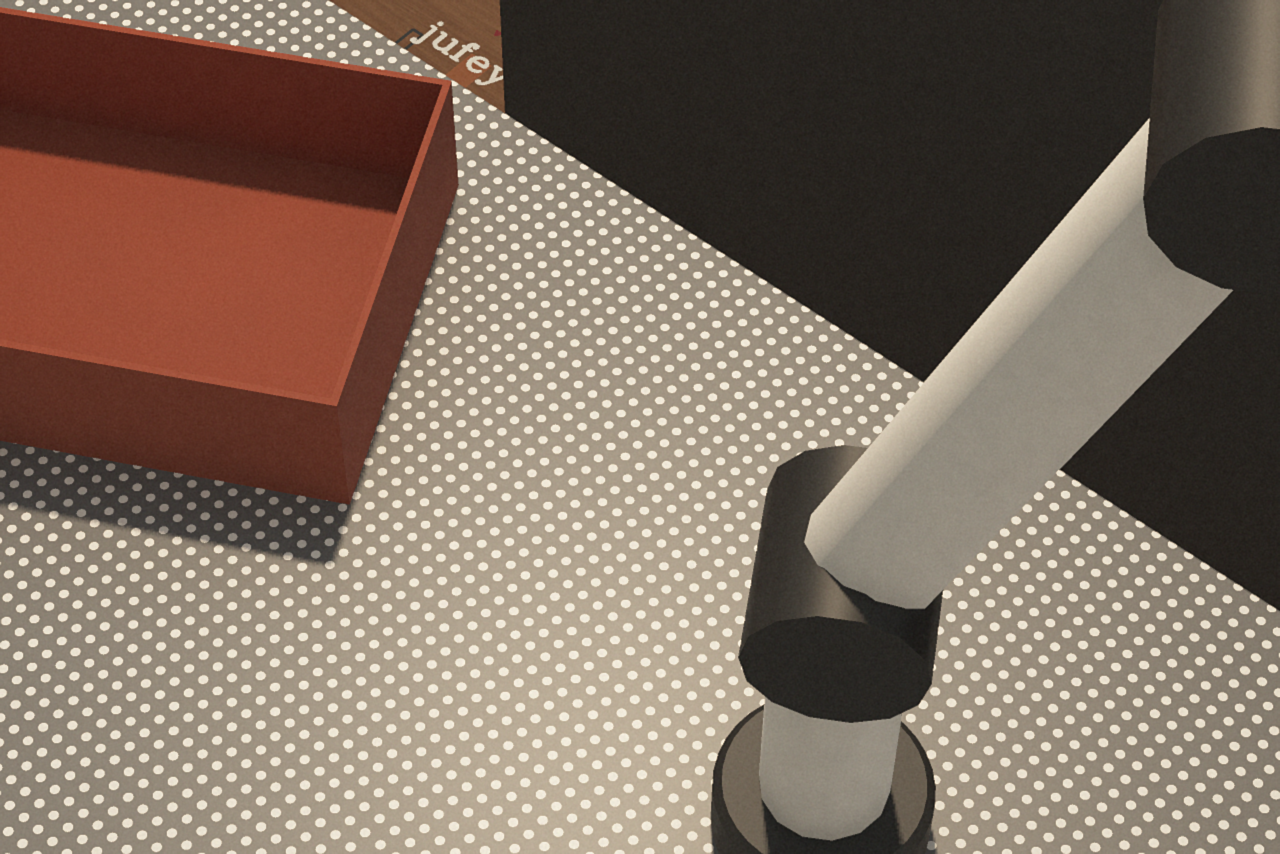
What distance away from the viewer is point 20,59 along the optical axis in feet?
4.709

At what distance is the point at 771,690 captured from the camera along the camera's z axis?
1.074 m

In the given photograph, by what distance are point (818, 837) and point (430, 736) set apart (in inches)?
7.23

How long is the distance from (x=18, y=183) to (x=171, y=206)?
0.080 meters

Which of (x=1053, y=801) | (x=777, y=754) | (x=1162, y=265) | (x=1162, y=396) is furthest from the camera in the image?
(x=1162, y=396)

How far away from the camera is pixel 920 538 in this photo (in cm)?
100.0

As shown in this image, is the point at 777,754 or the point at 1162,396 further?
the point at 1162,396

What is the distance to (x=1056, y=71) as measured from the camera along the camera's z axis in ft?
5.674

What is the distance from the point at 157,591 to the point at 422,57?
153.3cm

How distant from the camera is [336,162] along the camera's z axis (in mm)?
1446

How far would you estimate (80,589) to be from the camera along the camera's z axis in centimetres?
129.7

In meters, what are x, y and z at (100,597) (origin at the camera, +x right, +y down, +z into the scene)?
(-0.245, 0.078, 1.294)

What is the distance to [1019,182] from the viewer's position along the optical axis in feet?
5.979

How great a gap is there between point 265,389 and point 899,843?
0.346m

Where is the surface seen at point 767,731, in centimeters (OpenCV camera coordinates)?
(5.2, 12.3, 114.9)

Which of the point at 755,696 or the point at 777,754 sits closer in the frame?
the point at 777,754

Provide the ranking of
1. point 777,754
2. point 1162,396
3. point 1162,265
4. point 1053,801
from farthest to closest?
point 1162,396 → point 1053,801 → point 777,754 → point 1162,265

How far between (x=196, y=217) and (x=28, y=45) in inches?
4.74

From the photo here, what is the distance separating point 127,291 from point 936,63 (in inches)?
24.40

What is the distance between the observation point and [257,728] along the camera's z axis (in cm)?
125.3

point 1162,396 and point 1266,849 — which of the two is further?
point 1162,396

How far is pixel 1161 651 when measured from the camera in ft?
4.199

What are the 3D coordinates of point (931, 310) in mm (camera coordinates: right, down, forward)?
(203, -81, 1979)
